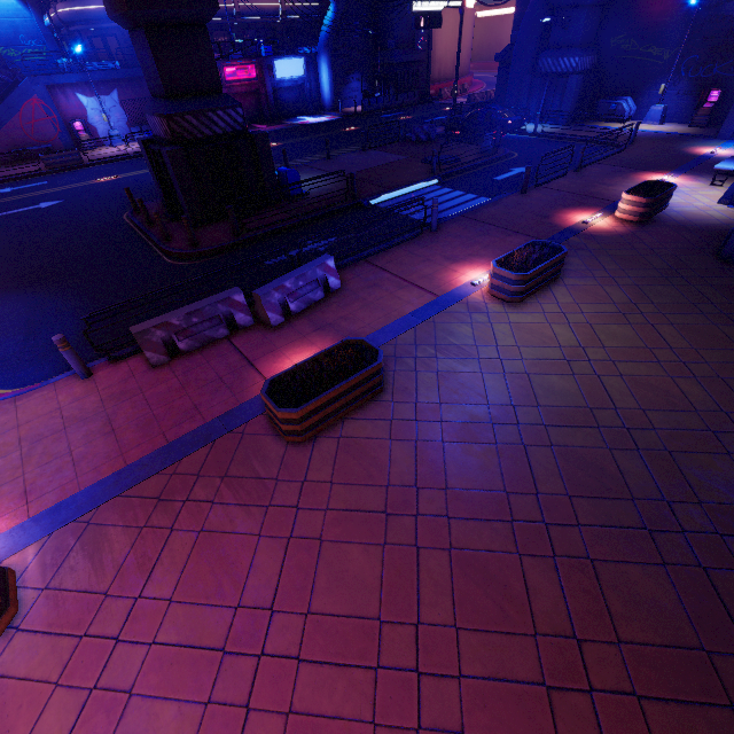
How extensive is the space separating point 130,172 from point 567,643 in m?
30.0

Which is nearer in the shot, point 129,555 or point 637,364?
point 129,555

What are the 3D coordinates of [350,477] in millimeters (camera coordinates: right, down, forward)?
(-263, 1753, 5812)

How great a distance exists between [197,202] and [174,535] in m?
13.2

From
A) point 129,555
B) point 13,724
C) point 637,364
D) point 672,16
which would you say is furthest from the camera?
point 672,16

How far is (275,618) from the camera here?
4426 mm

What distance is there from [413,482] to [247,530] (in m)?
2.54

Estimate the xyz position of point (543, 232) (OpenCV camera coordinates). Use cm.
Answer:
(598, -458, 1246)

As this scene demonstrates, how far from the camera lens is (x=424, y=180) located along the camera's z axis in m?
17.7

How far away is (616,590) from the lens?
4.46m

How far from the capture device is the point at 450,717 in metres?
3.70

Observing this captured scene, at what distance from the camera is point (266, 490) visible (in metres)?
5.73

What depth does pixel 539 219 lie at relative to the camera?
524 inches

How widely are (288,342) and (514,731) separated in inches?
286

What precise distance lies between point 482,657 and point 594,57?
35412 millimetres

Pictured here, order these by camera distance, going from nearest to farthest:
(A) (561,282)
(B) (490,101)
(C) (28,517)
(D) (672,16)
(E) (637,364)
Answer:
(C) (28,517) < (E) (637,364) < (A) (561,282) < (D) (672,16) < (B) (490,101)

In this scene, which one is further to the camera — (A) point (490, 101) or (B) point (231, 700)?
(A) point (490, 101)

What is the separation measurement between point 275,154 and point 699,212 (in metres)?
23.4

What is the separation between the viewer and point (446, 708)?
12.3 ft

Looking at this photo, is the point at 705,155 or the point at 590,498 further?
the point at 705,155

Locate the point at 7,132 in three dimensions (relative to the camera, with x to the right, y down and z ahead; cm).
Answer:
(-2573, -1679, 2627)

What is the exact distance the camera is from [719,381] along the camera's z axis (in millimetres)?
6914

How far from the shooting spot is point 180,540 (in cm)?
520
